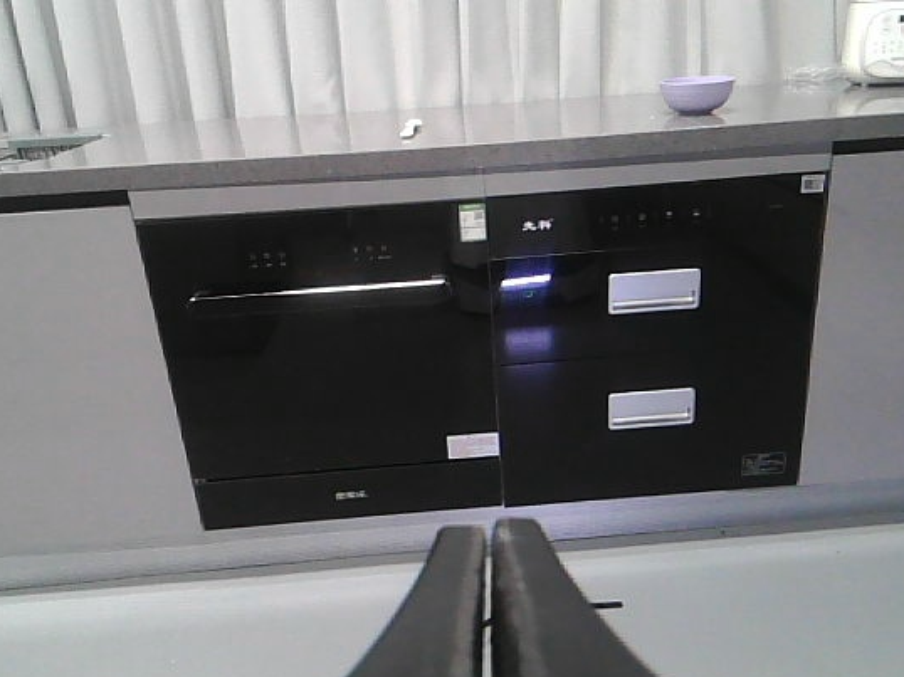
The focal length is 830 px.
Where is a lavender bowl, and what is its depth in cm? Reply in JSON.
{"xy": [689, 93], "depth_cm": 145.8}
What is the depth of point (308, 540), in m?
1.656
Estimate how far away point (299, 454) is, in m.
1.565
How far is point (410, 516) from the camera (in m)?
1.642
